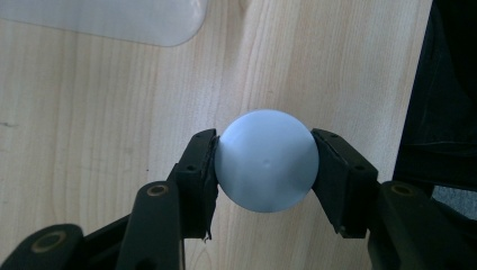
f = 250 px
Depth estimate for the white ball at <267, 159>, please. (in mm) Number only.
80

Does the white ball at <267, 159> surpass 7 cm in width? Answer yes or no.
no

